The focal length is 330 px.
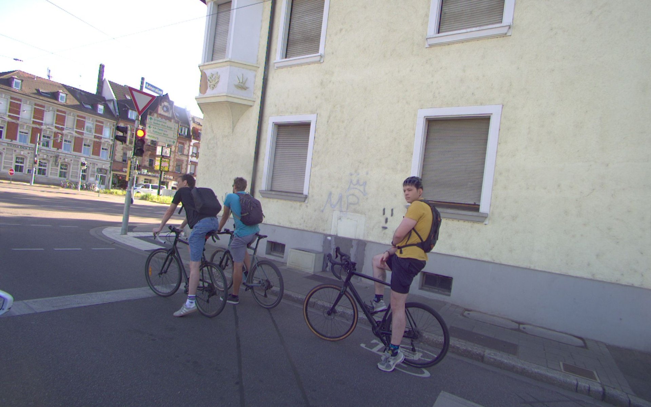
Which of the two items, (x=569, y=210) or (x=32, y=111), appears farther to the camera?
(x=32, y=111)

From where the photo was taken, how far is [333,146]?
25.6 feet

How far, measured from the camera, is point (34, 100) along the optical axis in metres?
45.2

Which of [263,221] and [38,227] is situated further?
[38,227]

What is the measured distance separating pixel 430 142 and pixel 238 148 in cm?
533

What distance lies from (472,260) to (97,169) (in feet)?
201

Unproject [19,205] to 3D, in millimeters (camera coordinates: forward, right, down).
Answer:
(14477, -13286, -318)

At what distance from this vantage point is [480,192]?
20.7 ft

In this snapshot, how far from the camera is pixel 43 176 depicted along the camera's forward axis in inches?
1867

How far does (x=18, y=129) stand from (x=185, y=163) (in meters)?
25.1

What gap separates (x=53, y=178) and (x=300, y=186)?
5557cm

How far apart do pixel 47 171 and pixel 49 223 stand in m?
48.8

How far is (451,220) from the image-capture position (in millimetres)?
6243

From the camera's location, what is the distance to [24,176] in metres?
45.3

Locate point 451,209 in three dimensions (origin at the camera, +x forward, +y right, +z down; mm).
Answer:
(6560, 2450, -65)

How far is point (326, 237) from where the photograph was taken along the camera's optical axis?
774 centimetres

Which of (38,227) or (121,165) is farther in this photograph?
(121,165)

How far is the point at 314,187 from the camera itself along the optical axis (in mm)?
8065

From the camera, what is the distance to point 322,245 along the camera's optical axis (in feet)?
25.6

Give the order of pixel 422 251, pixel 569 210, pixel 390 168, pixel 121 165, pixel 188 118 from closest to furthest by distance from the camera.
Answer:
pixel 422 251 < pixel 569 210 < pixel 390 168 < pixel 121 165 < pixel 188 118

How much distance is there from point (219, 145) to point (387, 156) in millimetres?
5299

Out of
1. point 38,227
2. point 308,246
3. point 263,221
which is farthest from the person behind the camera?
point 38,227

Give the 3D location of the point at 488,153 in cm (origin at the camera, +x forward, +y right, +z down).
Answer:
(612, 295, -105)
